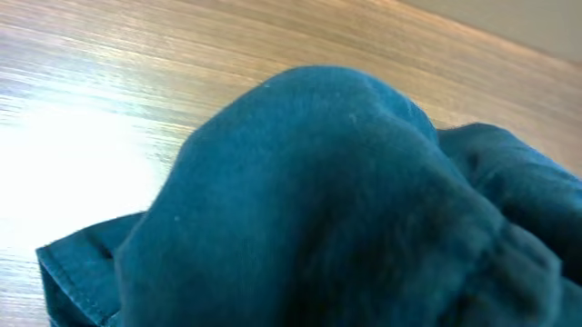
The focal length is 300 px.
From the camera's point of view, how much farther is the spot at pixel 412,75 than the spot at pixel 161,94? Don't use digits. seven centimetres
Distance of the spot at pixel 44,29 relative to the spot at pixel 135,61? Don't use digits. nine centimetres
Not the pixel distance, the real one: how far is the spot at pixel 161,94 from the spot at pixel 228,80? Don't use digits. seven centimetres
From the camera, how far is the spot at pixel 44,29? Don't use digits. twenty-eight centimetres
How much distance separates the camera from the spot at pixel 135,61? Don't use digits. twenty-nine centimetres
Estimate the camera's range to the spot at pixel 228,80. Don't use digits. thirty-one centimetres
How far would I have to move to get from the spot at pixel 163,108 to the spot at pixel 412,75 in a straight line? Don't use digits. twenty-nine centimetres
